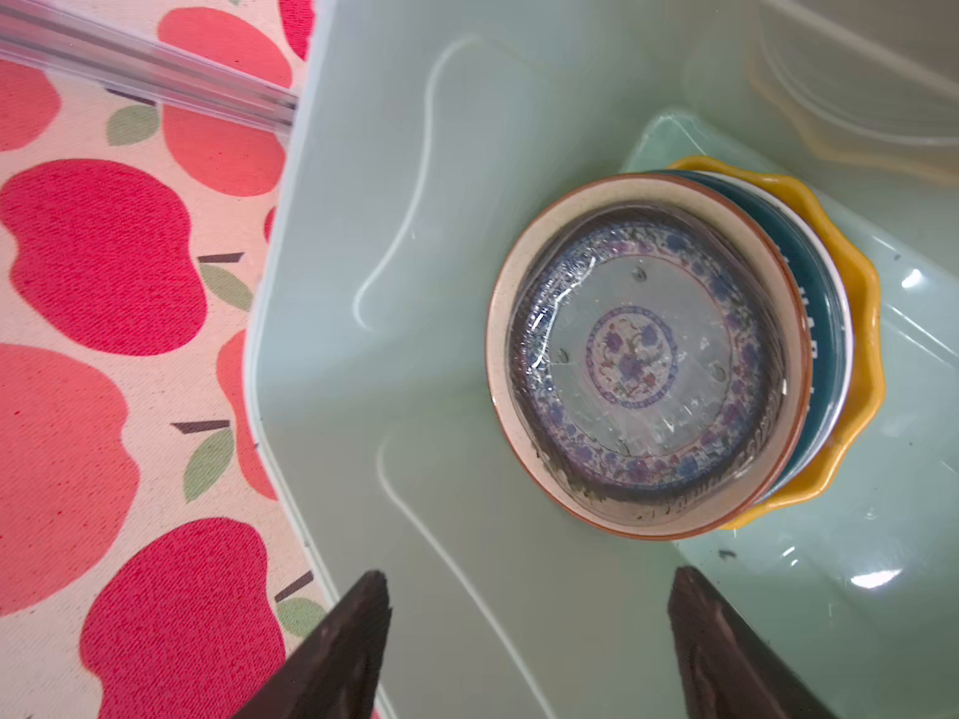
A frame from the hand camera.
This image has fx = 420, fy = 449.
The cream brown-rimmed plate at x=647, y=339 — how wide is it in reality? The width across the cream brown-rimmed plate at x=647, y=339 works out to 17.4 centimeters.
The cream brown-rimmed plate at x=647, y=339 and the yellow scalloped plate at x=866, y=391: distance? The cream brown-rimmed plate at x=647, y=339 and the yellow scalloped plate at x=866, y=391 sit about 10.0 centimeters from each other.
